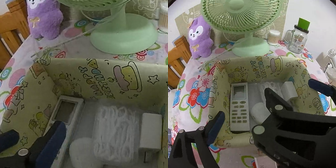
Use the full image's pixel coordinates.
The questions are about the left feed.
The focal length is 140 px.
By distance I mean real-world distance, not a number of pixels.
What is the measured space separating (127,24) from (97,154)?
301 millimetres

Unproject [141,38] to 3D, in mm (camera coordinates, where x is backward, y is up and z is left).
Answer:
(-291, 104, -128)

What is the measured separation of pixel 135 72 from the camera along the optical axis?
15.1 centimetres

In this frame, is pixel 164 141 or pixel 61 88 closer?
pixel 164 141

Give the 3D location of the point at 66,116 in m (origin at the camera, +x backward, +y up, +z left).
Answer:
(-0.214, -0.049, 0.028)

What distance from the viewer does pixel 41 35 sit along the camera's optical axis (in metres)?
0.437

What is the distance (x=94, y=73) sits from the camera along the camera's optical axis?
177 mm

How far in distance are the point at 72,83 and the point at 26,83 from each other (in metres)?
0.067

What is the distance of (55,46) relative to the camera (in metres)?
0.388

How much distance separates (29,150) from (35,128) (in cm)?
12.2

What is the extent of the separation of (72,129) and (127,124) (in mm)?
80

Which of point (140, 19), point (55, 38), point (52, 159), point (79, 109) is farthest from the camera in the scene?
point (55, 38)

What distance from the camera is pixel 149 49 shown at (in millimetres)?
286

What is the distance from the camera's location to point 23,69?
0.370 m

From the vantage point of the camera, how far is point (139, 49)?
288mm

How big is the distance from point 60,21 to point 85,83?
27.9 cm

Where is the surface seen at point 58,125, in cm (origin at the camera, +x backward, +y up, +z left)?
(-11.0, -3.3, 2.1)

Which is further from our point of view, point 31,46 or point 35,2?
point 31,46

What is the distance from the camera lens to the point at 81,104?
8.74 inches

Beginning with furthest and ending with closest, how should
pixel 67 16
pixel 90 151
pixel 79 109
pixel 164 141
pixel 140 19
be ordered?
pixel 67 16
pixel 140 19
pixel 79 109
pixel 90 151
pixel 164 141

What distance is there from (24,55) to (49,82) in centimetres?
25.4

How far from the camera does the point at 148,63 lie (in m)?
0.140

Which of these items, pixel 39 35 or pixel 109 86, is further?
pixel 39 35
